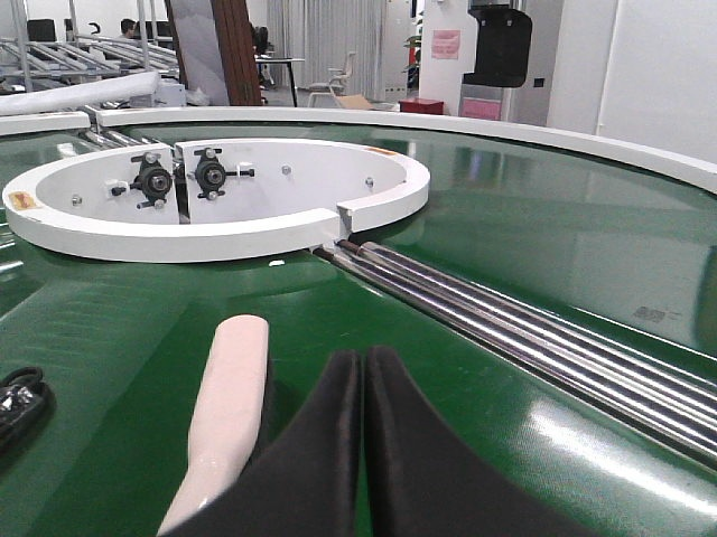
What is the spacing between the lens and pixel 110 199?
975mm

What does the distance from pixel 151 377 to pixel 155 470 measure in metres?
0.103

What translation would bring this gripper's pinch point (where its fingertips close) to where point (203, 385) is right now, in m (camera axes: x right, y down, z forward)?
(-0.095, 0.052, 0.213)

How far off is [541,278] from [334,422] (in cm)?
57.4

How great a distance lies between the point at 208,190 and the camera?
1123 mm

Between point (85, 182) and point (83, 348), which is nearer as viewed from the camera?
point (83, 348)

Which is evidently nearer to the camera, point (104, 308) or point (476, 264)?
point (104, 308)

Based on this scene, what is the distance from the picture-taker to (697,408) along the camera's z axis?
40.0 cm

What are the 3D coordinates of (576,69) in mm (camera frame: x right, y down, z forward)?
(1321, -1106, 3423)

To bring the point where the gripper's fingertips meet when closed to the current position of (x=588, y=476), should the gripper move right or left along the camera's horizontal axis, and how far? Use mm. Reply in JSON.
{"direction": "right", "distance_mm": 137}

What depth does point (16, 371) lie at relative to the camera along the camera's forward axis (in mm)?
396

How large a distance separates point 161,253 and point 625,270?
52.7 centimetres

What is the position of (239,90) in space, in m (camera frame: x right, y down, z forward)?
(-0.444, -0.584, 2.025)

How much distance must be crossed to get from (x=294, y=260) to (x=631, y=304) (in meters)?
0.363

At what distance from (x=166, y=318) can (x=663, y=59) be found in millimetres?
3330

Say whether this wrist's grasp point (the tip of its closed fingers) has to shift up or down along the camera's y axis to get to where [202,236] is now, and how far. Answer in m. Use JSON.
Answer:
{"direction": "up", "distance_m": 0.044}

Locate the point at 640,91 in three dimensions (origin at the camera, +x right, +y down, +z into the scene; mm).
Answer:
(1592, -906, 3186)

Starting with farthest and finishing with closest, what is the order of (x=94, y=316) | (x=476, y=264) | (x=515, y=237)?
(x=515, y=237), (x=476, y=264), (x=94, y=316)

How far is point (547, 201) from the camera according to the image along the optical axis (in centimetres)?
91.0

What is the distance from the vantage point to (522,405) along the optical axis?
1.316 ft

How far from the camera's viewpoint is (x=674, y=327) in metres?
0.519

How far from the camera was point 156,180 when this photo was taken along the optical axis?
40.53 inches

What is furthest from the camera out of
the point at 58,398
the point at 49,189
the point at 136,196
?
the point at 136,196

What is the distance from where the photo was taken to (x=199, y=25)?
205.0cm

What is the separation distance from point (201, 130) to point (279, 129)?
213mm

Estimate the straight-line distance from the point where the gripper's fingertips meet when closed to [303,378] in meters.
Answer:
0.320

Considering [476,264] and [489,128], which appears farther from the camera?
[489,128]
